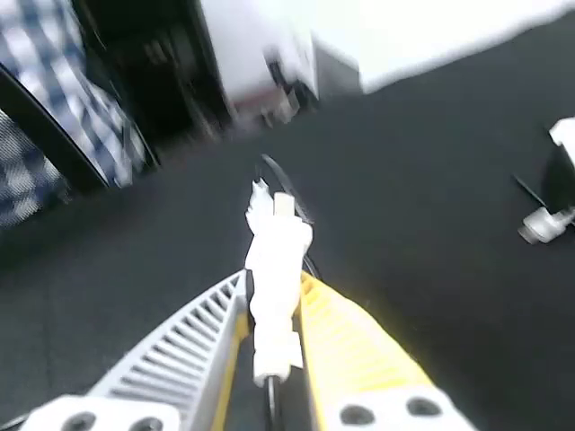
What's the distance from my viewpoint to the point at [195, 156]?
Approximately 47.1 cm
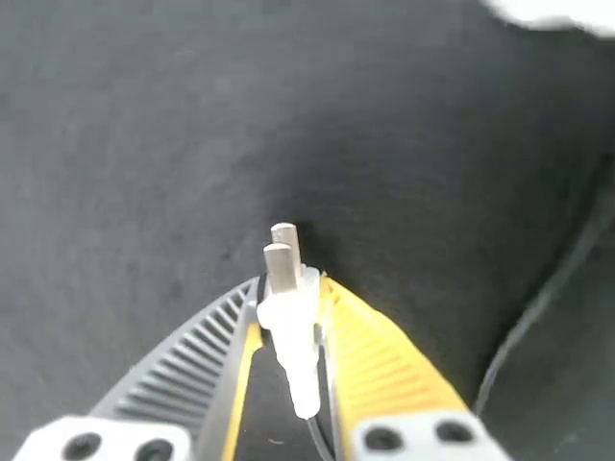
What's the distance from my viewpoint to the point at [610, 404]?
Approximately 15.4 cm
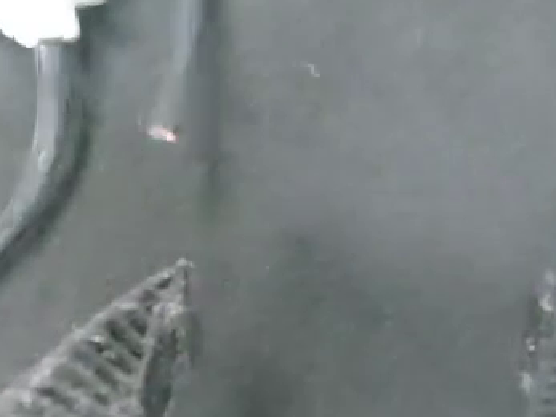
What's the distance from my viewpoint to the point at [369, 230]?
Approximately 15.6 cm
